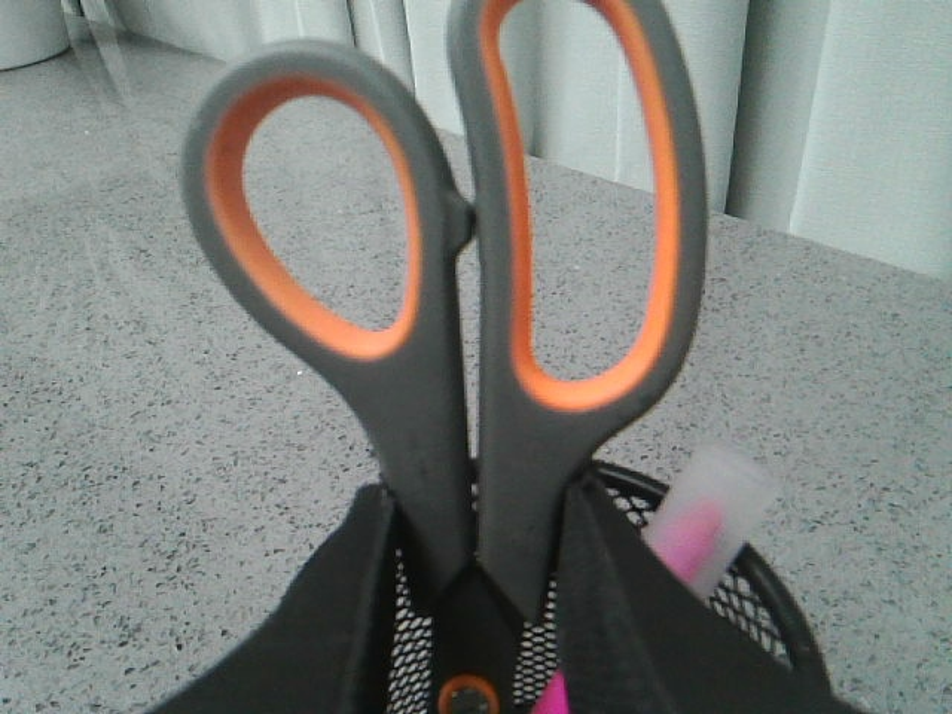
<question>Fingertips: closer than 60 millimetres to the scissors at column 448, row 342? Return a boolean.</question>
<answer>true</answer>
